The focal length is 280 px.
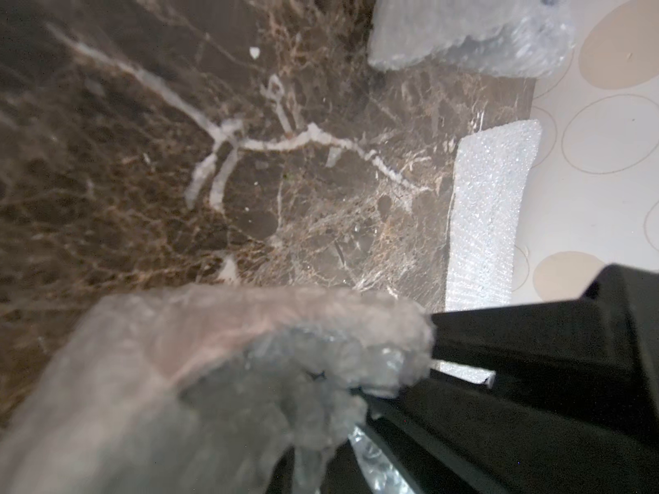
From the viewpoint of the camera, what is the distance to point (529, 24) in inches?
4.88

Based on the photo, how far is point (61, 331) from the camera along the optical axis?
0.069 metres

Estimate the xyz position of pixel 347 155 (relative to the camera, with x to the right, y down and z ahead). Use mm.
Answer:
(9, -45, 147)

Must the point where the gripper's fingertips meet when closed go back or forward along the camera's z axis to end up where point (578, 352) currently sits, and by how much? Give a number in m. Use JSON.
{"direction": "back", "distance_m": 0.025}

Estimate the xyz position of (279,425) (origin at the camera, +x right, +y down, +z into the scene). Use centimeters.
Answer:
(-1.3, 4.2, 6.9)

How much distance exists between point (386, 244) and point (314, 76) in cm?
11.1

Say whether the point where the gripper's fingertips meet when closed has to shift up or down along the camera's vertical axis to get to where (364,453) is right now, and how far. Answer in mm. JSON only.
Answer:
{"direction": "down", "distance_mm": 27}

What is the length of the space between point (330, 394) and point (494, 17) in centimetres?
11.4

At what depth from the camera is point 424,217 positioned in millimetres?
234

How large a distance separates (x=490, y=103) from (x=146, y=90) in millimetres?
332

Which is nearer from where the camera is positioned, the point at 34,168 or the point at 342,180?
the point at 34,168

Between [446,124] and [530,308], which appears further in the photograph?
[446,124]

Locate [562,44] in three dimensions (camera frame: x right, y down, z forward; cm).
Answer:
(11.3, -9.3, 14.7)

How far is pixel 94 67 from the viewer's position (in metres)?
0.065

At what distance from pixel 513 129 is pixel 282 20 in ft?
1.155

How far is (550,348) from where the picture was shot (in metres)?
0.073

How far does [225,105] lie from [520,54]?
5.30 inches

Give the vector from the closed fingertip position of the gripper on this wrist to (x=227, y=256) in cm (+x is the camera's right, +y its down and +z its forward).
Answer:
(-3.0, -4.7, 0.9)

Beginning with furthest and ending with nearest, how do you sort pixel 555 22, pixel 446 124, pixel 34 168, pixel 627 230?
pixel 627 230
pixel 446 124
pixel 555 22
pixel 34 168

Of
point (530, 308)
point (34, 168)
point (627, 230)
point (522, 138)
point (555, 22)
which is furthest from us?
point (627, 230)

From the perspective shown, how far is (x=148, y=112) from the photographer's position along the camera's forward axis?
0.076 m

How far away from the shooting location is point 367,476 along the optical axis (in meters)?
0.113

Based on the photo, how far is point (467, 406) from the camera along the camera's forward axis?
6.5cm

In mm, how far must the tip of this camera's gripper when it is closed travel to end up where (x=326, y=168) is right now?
96

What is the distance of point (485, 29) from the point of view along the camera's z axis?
0.093m

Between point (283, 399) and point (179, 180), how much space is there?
2.71 inches
